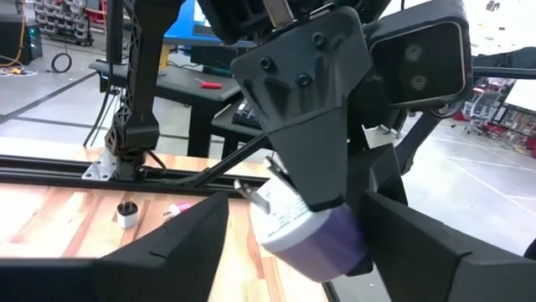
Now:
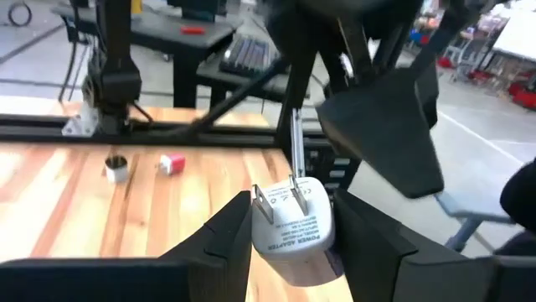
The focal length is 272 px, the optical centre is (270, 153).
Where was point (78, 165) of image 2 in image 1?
[92, 209]
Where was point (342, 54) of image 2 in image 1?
moved
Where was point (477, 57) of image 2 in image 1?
[490, 111]
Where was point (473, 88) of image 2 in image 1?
[488, 141]
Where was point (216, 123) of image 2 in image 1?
[225, 174]
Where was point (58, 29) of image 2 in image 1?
[92, 76]
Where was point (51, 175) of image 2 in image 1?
[65, 218]
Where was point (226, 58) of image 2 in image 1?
[240, 110]
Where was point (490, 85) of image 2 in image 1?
[505, 138]
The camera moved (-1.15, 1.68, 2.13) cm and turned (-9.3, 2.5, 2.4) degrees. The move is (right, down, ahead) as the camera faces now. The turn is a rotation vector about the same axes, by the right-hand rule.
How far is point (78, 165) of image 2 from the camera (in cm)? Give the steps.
Same point in image 1: (92, 209)
Lens distortion: small
Corrected for the turn = (92, 209) rotated by (9.3, -2.5, -2.4) degrees = (80, 173)
Parallax in y = 173 - 165 = 8 px, too small to triangulate
Depth by eye ~ 46.9 cm
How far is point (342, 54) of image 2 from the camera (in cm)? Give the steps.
Same point in image 1: it moved, so can't triangulate
Depth by eye ~ 14.1 cm
